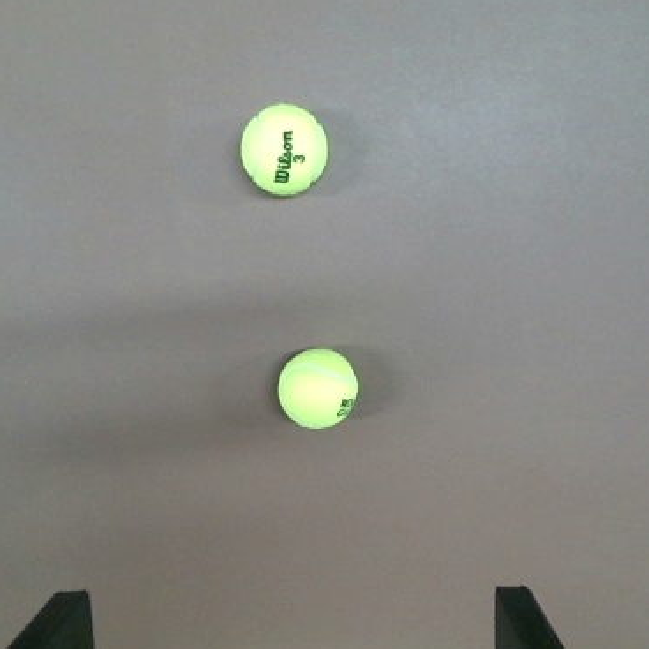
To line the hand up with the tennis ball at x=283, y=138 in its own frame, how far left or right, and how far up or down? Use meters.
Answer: Left: 0.028 m, up: 0.179 m.
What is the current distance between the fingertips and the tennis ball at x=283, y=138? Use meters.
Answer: 0.417 m.
